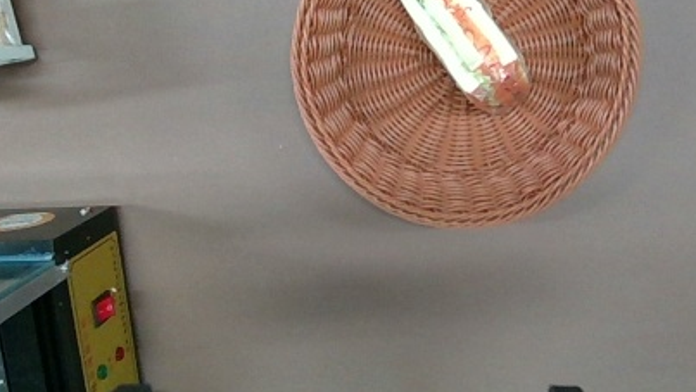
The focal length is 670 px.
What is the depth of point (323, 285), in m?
0.674
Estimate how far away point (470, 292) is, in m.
0.669
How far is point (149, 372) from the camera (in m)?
0.702
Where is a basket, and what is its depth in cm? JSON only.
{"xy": [351, 128], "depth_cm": 61.4}
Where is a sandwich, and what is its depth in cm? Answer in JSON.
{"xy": [456, 25], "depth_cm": 51.5}
